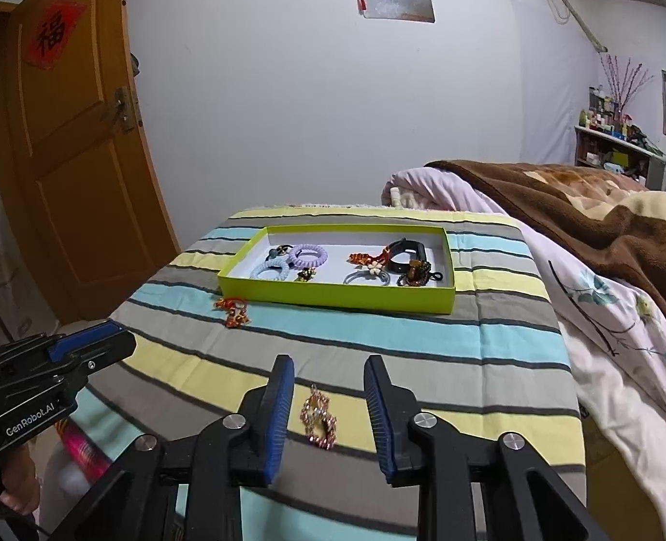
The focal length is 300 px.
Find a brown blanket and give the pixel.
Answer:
(619, 217)

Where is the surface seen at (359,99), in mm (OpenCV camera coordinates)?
(129, -823, 1259)

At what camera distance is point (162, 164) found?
122.3 centimetres

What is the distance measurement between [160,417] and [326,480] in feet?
0.53

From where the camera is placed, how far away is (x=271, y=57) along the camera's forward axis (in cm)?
107.9

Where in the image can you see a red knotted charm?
[232,311]

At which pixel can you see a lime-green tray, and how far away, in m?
(329, 299), 0.320 m

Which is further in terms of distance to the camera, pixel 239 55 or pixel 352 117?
pixel 352 117

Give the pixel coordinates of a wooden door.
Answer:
[78, 159]

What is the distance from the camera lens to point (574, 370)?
0.32m

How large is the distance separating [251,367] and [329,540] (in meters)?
0.17

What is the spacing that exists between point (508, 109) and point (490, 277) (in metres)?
1.69

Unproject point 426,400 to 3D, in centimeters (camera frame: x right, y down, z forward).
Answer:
(7.5, 10.3, 21.4)

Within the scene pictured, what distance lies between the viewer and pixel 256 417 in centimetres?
7.9

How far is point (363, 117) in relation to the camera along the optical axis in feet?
4.29

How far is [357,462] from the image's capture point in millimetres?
175

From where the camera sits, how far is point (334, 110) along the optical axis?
126.6 cm

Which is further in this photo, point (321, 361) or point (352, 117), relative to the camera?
point (352, 117)

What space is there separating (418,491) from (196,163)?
1479mm

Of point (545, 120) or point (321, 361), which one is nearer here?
point (321, 361)

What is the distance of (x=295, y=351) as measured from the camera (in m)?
0.28
